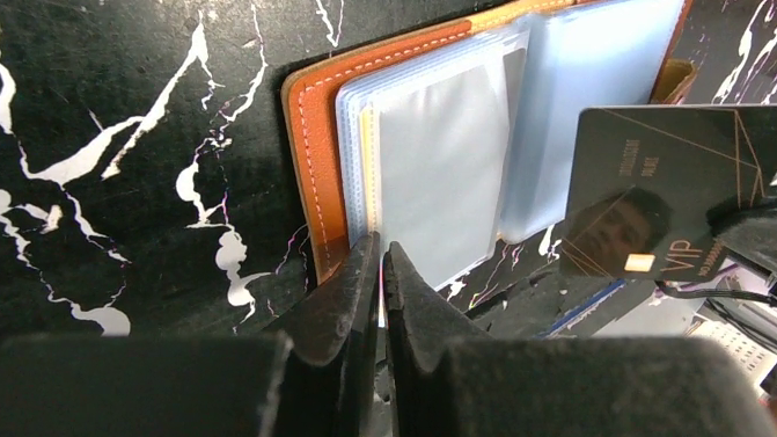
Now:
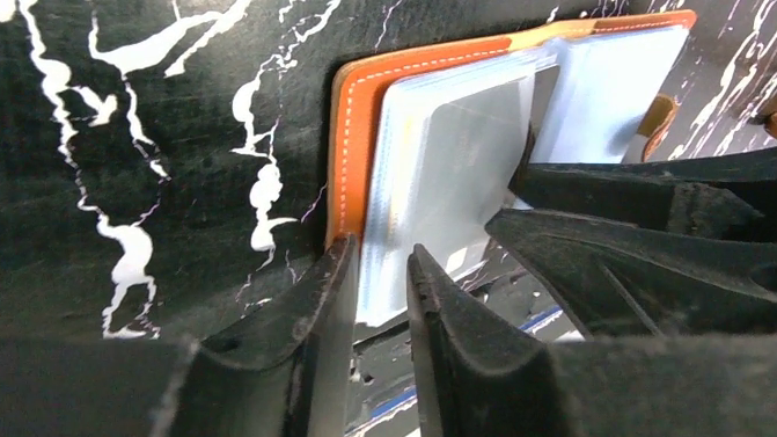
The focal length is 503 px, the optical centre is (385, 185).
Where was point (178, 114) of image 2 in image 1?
[124, 207]
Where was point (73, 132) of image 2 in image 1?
[27, 242]
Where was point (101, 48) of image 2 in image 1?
[34, 169]
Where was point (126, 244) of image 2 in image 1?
[103, 322]
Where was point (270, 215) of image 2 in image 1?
[241, 273]
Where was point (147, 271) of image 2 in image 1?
hidden
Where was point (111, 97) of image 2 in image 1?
[55, 207]
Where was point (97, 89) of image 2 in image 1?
[40, 203]
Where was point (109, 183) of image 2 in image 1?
[72, 277]
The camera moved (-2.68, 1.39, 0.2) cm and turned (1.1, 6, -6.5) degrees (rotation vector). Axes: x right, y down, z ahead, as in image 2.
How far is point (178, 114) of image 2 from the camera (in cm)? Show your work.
In image 1: (124, 207)
Lens distortion: small
Corrected for the turn = (124, 207) rotated by (-1.1, -6, 6.5) degrees = (52, 184)
Disparity in x = 52 - 178 = -126 px
Pixels from centre = 52 - 385 = -333 px
Depth = (focal length × move right - pixels from centre × move ahead) / disparity = (503 × (-2.68) - (-333) × 0.2) / (-126) = (-1348.04 - (-66.6)) / (-126) = -1281.44 / (-126) = 10.2 cm
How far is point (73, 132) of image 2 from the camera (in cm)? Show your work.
In image 1: (27, 242)
Lens distortion: small
Corrected for the turn = (27, 242) rotated by (-1.1, -6, 6.5) degrees = (-65, 209)
Disparity in x = -65 - 73 = -138 px
Pixels from centre = -65 - 385 = -450 px
Depth = (focal length × move right - pixels from centre × move ahead) / disparity = (503 × (-2.68) - (-450) × 0.2) / (-138) = (-1348.04 - (-90)) / (-138) = -1258.04 / (-138) = 9.1 cm
